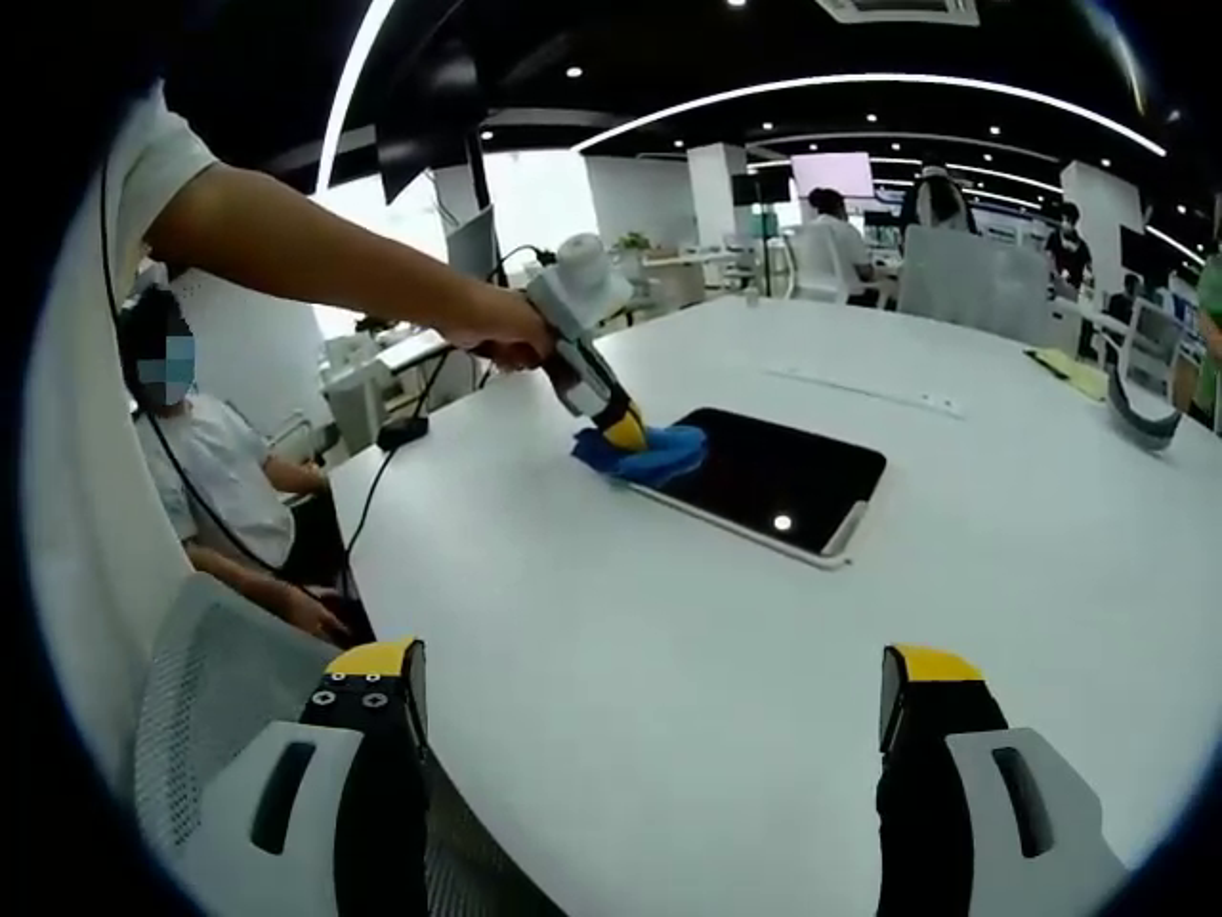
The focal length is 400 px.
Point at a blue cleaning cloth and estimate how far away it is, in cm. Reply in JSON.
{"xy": [676, 449], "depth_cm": 37.6}
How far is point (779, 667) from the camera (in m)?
0.189
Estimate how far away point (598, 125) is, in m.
3.548
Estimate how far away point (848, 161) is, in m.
2.004
